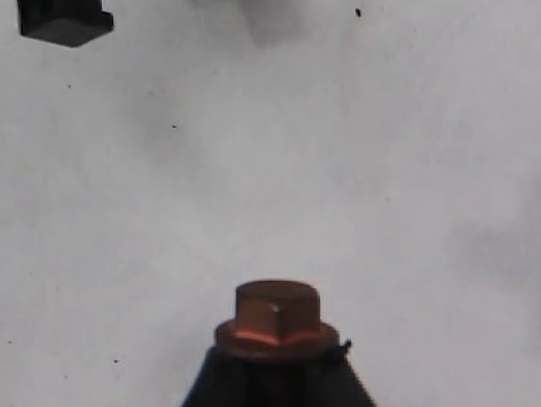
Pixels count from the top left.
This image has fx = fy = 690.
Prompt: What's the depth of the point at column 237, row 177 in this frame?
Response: about 30.9 centimeters

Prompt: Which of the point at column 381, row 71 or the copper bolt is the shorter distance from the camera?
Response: the copper bolt

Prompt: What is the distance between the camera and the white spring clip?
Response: not in this picture

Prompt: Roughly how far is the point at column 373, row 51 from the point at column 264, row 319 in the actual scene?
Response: about 22.0 centimeters

